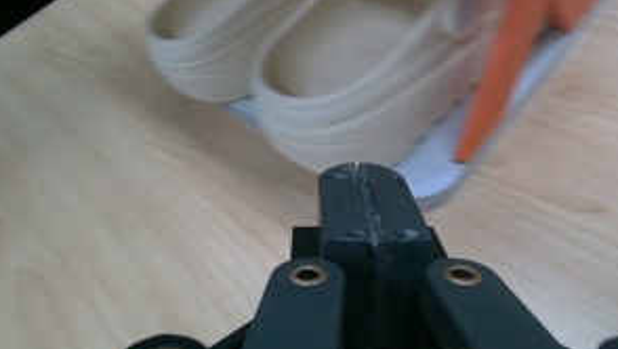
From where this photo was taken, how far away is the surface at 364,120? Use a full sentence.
From where the picture was taken, the surface at 364,120 is about 20.5 cm away.

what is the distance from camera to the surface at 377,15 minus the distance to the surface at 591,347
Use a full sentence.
From the viewpoint, the surface at 377,15 is farther than the surface at 591,347 by approximately 8.9 cm.

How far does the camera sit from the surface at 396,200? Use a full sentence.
Seen from the camera, the surface at 396,200 lies at a depth of 9.1 cm.

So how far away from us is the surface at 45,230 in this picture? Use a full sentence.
The surface at 45,230 appears at a camera distance of 29.8 cm.

